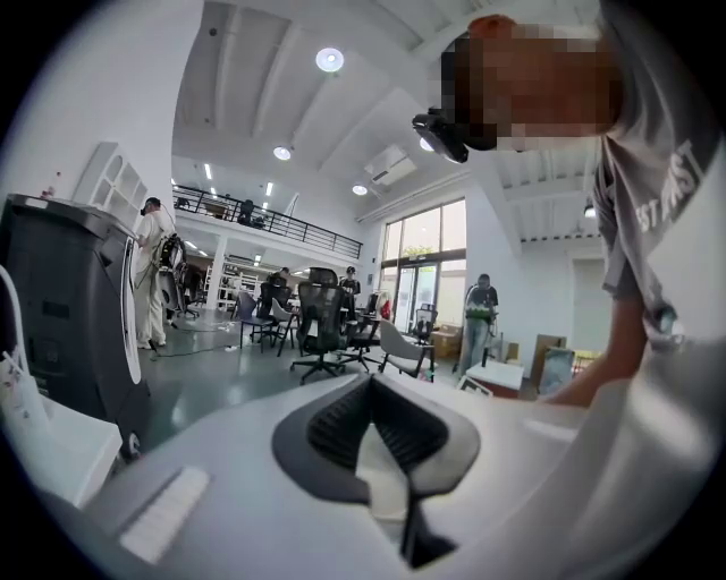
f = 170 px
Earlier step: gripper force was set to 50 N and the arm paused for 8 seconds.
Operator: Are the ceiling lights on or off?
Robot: On
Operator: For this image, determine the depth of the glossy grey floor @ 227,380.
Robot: 1.24 meters
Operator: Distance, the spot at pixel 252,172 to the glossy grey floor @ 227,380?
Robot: 7.24 meters
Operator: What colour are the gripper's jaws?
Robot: Black
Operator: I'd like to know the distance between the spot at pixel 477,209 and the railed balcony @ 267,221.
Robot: 6.92 meters
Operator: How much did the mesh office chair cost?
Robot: Can't tell from the photo
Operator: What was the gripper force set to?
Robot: 50 N
